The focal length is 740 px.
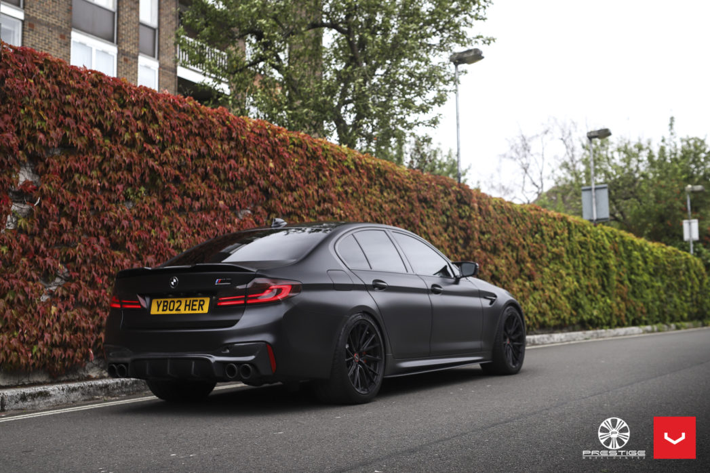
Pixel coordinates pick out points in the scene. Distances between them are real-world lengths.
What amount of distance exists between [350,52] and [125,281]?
1804 cm

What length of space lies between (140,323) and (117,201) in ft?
8.23

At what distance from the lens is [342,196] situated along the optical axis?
11.1 meters

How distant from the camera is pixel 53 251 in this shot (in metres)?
7.18

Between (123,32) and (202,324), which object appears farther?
(123,32)

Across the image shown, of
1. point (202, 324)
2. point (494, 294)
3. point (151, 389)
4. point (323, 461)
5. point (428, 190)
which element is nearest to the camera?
point (323, 461)

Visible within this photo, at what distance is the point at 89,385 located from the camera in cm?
688

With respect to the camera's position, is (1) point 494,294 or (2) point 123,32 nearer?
(1) point 494,294

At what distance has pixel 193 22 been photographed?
2347 cm

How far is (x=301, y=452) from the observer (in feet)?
14.0

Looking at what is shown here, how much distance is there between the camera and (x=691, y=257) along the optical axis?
2659 centimetres

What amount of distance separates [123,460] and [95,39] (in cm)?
2223

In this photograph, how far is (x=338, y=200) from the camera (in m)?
11.0

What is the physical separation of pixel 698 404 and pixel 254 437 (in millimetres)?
3761

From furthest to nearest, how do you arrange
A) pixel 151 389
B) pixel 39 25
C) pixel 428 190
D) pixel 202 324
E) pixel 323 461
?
1. pixel 39 25
2. pixel 428 190
3. pixel 151 389
4. pixel 202 324
5. pixel 323 461

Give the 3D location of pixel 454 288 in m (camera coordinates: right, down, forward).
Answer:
(1.05, 0.55, 7.76)

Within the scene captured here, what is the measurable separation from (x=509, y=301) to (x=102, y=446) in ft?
17.7

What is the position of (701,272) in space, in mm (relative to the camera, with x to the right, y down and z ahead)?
(12973, 1358, 27625)

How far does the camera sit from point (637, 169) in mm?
43656

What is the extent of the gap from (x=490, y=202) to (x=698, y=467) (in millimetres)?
11611

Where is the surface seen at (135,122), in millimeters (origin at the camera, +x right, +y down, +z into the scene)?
(-2398, -1240, 8055)

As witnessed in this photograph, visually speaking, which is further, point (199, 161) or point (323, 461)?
point (199, 161)

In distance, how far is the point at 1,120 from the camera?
685 centimetres
